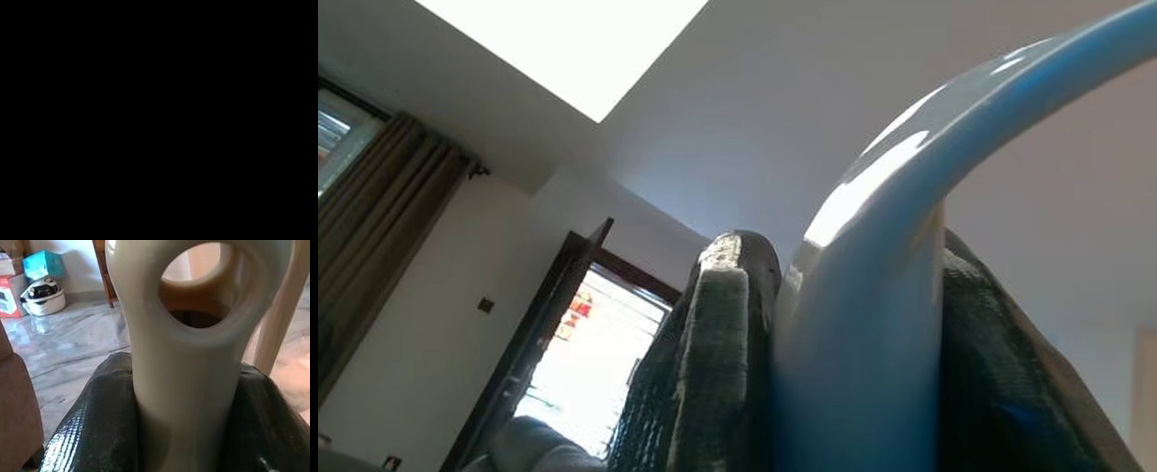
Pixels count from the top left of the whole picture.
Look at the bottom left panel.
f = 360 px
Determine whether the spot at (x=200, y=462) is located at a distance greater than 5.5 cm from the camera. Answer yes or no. yes
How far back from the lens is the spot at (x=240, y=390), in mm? 78 mm
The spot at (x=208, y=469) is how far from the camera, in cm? 8.2 cm
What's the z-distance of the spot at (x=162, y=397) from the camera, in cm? 6.8 cm
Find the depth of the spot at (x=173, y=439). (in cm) 7.3 cm
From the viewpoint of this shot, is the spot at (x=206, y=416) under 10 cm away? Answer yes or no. yes
